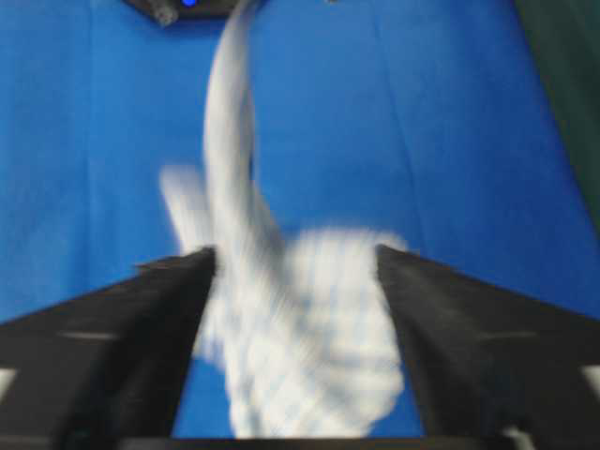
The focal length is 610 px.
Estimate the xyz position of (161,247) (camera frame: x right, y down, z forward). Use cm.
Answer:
(-10.5, 1.0, 47.6)

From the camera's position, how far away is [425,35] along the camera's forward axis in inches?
23.58

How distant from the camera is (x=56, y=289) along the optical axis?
17.90 inches

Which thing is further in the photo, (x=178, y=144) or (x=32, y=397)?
(x=178, y=144)

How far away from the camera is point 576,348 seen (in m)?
0.083

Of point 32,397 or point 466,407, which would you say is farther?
point 466,407

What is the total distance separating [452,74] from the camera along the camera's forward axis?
1.899 ft

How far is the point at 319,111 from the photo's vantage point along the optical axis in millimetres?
543

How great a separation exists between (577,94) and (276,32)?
28.1 centimetres

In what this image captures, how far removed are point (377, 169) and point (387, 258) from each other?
0.382 meters

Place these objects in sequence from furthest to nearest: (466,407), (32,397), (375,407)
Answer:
(375,407), (466,407), (32,397)

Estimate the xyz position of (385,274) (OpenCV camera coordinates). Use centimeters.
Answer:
(2.2, 1.0, 15.0)

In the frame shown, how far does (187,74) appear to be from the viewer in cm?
54.7

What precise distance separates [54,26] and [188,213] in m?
0.237

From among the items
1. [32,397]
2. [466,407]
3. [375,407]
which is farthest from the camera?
[375,407]

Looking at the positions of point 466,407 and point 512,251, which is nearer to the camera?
point 466,407

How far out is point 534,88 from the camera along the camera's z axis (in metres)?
0.581

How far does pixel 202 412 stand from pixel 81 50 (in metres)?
0.346

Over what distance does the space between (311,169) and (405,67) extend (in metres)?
0.150

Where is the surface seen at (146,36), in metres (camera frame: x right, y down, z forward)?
(-0.139, -0.184, 0.565)

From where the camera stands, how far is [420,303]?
0.397ft

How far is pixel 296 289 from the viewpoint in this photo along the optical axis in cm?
47.1

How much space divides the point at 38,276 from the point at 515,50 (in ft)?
1.587
